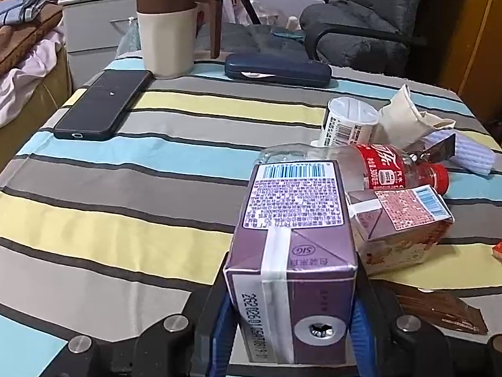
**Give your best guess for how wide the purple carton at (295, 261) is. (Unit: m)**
~0.037 metres

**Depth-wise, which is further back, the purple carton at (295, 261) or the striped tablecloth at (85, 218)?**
the striped tablecloth

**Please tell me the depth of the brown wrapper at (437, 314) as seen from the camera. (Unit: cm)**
~18.7 centimetres

